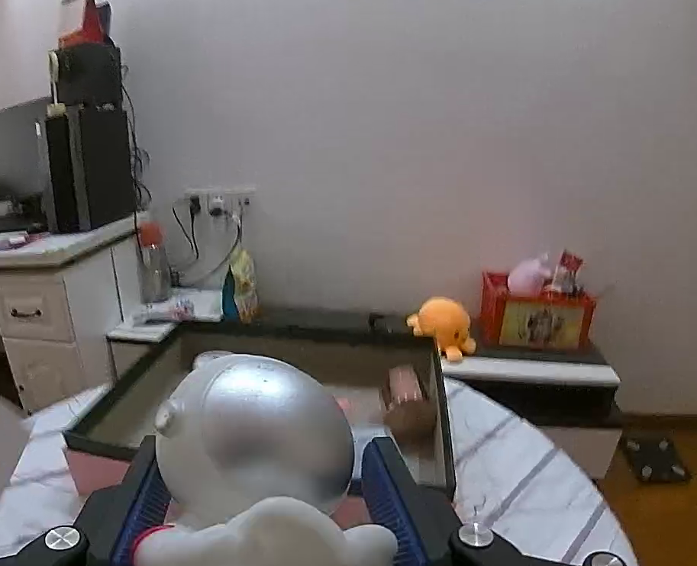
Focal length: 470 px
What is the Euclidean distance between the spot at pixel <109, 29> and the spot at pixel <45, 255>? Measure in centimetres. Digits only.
91
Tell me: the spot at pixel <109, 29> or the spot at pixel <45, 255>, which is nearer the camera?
spot at pixel <45, 255>
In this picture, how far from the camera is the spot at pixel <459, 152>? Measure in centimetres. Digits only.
139
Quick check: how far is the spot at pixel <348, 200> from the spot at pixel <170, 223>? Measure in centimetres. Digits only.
60
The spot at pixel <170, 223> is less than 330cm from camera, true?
yes
